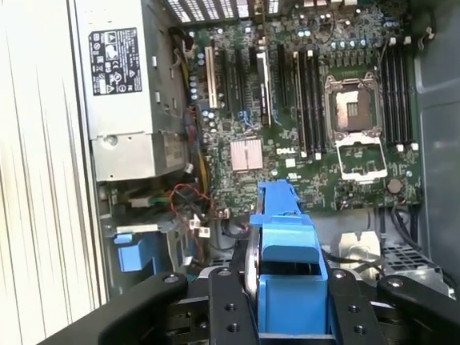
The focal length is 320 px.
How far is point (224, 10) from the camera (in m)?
0.425
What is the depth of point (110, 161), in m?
0.326
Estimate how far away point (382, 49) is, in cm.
45.1
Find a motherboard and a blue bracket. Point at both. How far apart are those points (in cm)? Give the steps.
Motherboard: pixel (303, 93), depth ≈ 45.6 cm
Blue bracket: pixel (293, 300), depth ≈ 10.2 cm
Offset in the image plane ≈ 15.2 cm
Depth offset = 45.6 - 10.2 = 35.4 cm
Straight-line distance = sqrt(offset in the image plane^2 + depth offset^2) = sqrt(15.2^2 + 35.4^2) = 38.5 cm
